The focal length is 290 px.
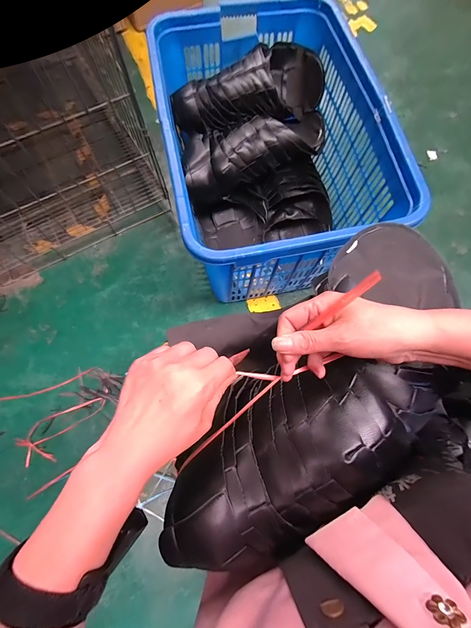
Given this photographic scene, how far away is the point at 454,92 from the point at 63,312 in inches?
74.78

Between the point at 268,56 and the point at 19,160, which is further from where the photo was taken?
the point at 19,160

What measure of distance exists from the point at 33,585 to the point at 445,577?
0.259 meters

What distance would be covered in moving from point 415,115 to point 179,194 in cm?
113.6

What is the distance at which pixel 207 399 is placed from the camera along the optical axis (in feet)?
0.753

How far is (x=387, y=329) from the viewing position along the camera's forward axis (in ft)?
0.753

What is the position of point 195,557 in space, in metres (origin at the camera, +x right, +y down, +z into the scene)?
(-0.037, 0.225, 0.250)

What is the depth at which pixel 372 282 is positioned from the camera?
23.2cm

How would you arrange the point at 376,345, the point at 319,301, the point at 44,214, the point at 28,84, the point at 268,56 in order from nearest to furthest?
the point at 376,345 < the point at 319,301 < the point at 268,56 < the point at 44,214 < the point at 28,84

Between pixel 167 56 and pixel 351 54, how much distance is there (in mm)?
473

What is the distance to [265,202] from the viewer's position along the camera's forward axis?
95.1cm

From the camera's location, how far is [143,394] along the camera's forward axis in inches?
8.94

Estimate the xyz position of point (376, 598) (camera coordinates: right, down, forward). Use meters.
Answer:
(0.087, 0.176, 0.169)

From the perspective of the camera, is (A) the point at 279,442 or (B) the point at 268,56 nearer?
(A) the point at 279,442

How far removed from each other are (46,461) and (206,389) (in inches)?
31.18

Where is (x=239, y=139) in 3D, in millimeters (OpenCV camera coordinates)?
(9, -467, 809)

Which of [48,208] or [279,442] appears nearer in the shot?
[279,442]

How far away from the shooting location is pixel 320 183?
3.032ft

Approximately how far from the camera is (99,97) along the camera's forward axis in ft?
3.740

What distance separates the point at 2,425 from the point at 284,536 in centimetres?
84.9

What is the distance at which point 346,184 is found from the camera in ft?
2.820

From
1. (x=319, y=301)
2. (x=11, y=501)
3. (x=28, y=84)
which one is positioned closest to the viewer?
(x=319, y=301)

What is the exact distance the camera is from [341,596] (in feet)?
0.615
